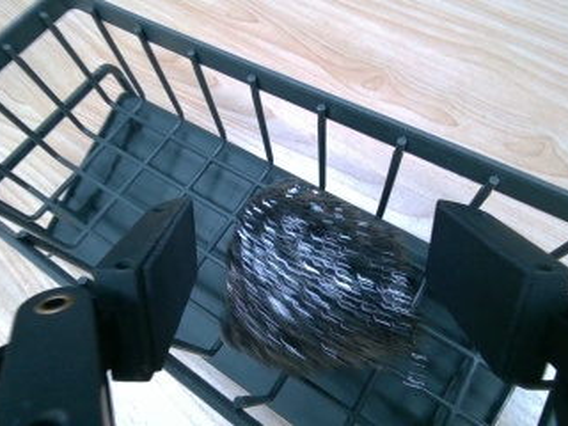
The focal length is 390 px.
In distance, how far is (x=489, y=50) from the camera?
0.826ft

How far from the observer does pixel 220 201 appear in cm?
18.9

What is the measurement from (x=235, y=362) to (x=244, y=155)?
98 millimetres

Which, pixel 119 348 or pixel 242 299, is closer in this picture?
pixel 119 348

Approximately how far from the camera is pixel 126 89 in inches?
8.34

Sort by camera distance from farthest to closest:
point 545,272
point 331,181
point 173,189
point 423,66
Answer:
point 423,66, point 331,181, point 173,189, point 545,272

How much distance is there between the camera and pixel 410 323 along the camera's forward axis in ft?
0.346

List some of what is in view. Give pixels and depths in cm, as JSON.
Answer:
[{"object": "basket", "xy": [173, 167], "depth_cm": 19.8}]

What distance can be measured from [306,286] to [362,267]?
16mm

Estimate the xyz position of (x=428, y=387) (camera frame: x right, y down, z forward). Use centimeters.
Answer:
(5.6, 6.8, 14.9)

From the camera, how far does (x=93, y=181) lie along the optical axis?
0.198 meters

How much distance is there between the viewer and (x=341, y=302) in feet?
0.338

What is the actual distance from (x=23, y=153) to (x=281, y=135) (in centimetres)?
13.6

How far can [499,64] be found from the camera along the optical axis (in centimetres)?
24.6

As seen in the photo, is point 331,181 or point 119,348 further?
point 331,181

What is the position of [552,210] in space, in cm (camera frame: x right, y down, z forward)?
(7.1, -0.1, 10.2)

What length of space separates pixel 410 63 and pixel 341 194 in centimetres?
10.8

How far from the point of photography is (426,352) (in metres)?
0.153
